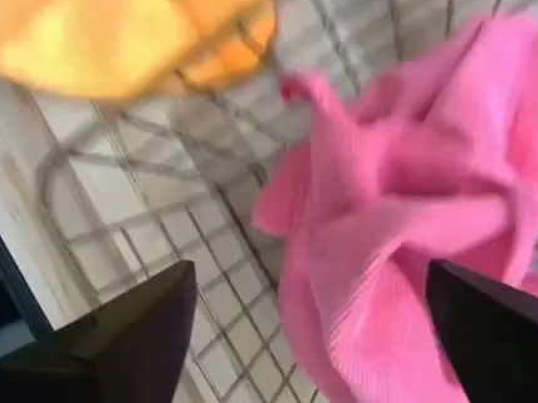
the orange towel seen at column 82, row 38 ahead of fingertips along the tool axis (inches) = 8.0
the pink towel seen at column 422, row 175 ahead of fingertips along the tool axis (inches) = 3.4
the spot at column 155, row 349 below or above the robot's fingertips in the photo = below
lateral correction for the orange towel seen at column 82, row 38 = left
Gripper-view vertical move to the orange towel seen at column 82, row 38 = up
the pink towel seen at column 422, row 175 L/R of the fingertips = right
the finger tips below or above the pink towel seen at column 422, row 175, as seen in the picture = below
